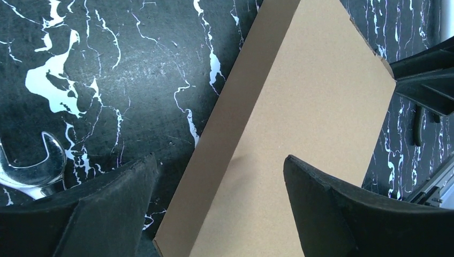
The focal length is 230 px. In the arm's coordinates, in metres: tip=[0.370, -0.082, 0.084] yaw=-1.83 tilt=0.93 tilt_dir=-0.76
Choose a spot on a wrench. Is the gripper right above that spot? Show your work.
Wrench: at (37, 179)
Where the gripper would land: (179, 144)
Gap right in the picture ≈ -0.101 m
Gap up in the picture ≈ -0.016 m
Picture right, in the arm's axes = (cos(yaw), sin(yaw)) = (cos(-1.83), sin(-1.83)) = (-0.256, -0.967)
Picture up, in the arm's axes = (-sin(yaw), cos(yaw)) = (0.967, -0.256)
Move = gap right × picture right + gap up × picture up = -0.101 × (-0.256, -0.967) + (-0.016) × (0.967, -0.256) = (0.010, 0.102) m
New position = tip + move = (0.370, -0.082) + (0.010, 0.102) = (0.380, 0.020) m
Distance to move = √(0.010² + 0.102²) = 0.102 m
Lined up (within 0.02 m)? 0.102 ≥ 0.02, so no
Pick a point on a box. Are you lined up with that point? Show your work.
Box: at (301, 107)
Where the gripper would land: (179, 144)
Gap right in the picture ≈ 0.082 m
Gap up in the picture ≈ 0.033 m
Picture right, in the arm's axes = (cos(yaw), sin(yaw)) = (cos(-1.83), sin(-1.83)) = (-0.256, -0.967)
Picture up, in the arm's axes = (-sin(yaw), cos(yaw)) = (0.967, -0.256)
Move = gap right × picture right + gap up × picture up = 0.082 × (-0.256, -0.967) + 0.033 × (0.967, -0.256) = (0.011, -0.088) m
New position = tip + move = (0.370, -0.082) + (0.011, -0.088) = (0.381, -0.170) m
Distance to move = √(0.011² + (-0.088)²) = 0.089 m
Lined up (within 0.02 m)? 0.089 ≥ 0.02, so no
